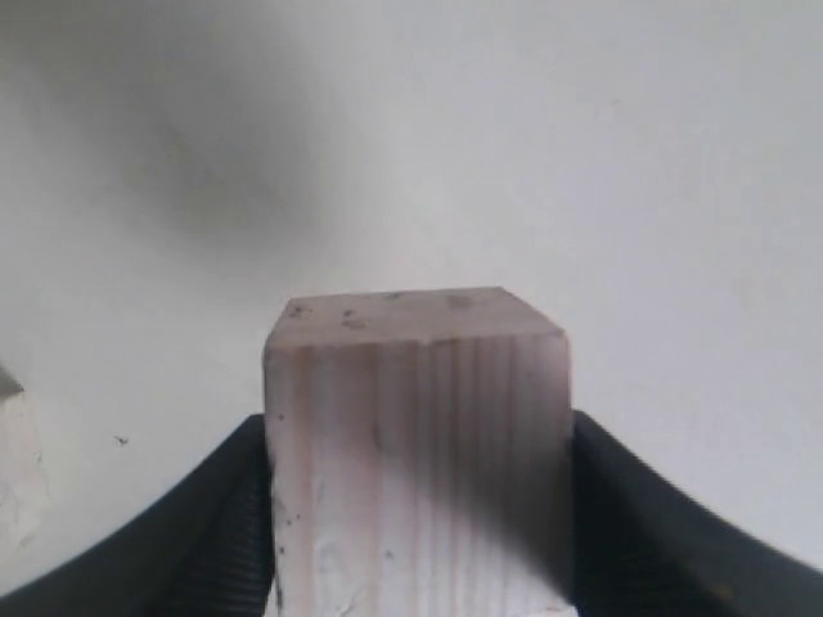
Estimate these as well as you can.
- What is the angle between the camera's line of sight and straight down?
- 11 deg.
